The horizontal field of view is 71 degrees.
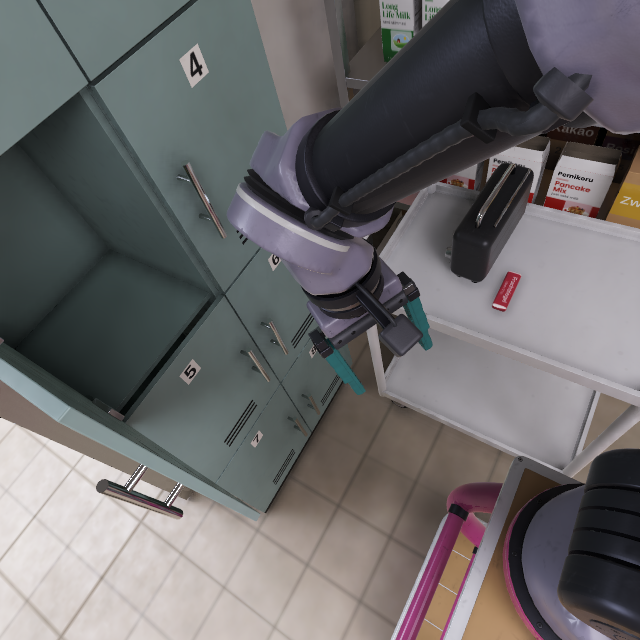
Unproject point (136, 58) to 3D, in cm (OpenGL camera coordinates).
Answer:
(-22.5, 32.1, -55.0)

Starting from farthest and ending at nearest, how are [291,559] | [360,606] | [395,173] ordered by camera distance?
[291,559], [360,606], [395,173]

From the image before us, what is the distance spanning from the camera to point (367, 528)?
1.470 m

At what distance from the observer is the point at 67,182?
2.578 feet

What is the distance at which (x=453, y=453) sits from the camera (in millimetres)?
1544

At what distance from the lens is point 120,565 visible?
5.100ft

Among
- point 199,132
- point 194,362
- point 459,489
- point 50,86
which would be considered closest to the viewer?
point 50,86

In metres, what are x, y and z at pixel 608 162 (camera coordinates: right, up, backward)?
(0.747, 0.408, -1.160)

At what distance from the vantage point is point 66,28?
473 mm

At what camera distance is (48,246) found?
0.868 m

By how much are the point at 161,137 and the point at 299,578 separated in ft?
4.453

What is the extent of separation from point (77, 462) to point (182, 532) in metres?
0.565

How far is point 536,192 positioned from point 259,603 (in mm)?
1513

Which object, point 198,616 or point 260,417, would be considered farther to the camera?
point 198,616

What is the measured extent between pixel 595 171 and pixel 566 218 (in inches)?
6.26

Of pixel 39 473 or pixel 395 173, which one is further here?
pixel 39 473

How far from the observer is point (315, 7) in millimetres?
1303

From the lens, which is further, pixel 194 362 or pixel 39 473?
pixel 39 473

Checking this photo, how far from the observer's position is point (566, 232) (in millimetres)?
1084

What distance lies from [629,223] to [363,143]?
3.968ft

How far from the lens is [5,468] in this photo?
1.843 metres

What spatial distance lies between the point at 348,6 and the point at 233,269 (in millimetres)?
1105

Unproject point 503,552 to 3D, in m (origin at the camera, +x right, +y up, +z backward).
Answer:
(0.207, -0.263, -0.506)
